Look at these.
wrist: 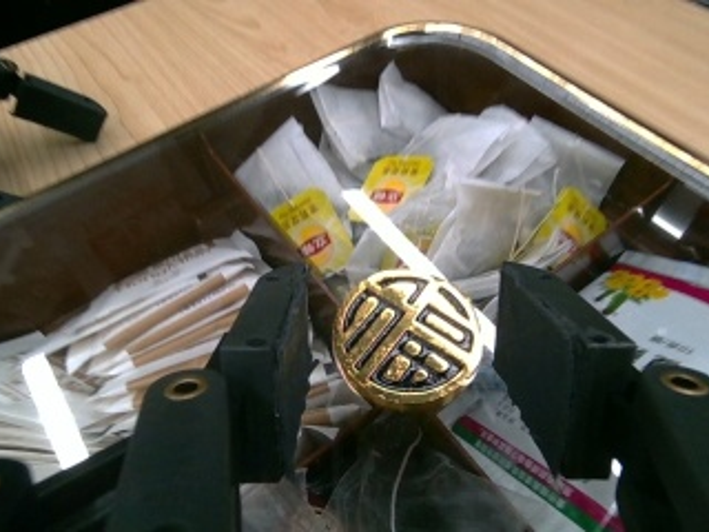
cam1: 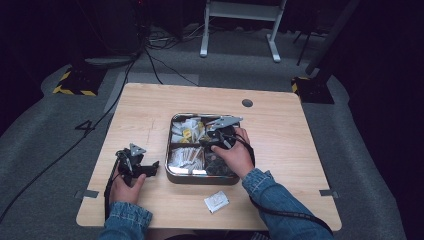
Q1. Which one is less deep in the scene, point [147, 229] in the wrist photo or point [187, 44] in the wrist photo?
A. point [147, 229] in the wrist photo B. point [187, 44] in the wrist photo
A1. A

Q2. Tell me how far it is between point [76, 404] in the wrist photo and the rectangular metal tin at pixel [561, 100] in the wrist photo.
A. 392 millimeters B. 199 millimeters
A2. B

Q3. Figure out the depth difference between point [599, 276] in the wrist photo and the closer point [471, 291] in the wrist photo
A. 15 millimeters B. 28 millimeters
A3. B

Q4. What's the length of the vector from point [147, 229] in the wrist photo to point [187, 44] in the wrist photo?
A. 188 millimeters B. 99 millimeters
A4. A

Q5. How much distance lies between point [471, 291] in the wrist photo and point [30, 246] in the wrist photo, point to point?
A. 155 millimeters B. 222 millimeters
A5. A

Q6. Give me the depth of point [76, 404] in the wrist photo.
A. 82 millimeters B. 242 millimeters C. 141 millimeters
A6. C

